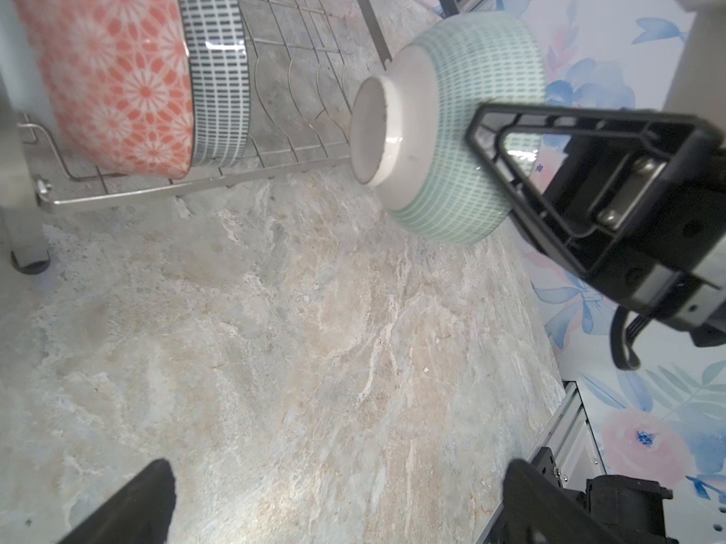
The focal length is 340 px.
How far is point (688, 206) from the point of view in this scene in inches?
5.53

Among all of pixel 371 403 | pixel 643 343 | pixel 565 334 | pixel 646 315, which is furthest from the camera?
pixel 565 334

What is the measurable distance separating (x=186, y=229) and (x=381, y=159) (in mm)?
159

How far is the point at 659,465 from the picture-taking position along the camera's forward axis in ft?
2.081

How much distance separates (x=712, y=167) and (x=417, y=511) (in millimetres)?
332

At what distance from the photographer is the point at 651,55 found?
0.556m

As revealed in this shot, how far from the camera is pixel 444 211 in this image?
170 mm

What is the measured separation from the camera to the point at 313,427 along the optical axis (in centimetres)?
27.8

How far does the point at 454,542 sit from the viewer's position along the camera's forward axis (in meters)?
0.360

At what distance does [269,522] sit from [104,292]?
18.3 cm

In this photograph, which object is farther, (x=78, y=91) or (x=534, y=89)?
(x=534, y=89)

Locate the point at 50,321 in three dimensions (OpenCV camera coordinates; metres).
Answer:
(-0.175, 0.026, 0.181)

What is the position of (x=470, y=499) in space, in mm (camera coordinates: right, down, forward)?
(122, 244, 394)

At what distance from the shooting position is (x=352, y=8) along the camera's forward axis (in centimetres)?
46.5

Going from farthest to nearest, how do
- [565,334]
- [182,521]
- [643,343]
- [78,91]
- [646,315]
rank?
[565,334] → [643,343] → [182,521] → [646,315] → [78,91]

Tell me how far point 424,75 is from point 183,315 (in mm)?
201

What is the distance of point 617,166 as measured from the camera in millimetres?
149

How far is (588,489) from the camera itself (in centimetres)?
43.2

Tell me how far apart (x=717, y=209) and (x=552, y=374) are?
0.579 meters

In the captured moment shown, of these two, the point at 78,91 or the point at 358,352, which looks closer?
the point at 78,91

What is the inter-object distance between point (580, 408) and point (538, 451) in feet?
0.716

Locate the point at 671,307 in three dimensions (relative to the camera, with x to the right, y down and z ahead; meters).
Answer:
(0.119, 0.013, 0.140)
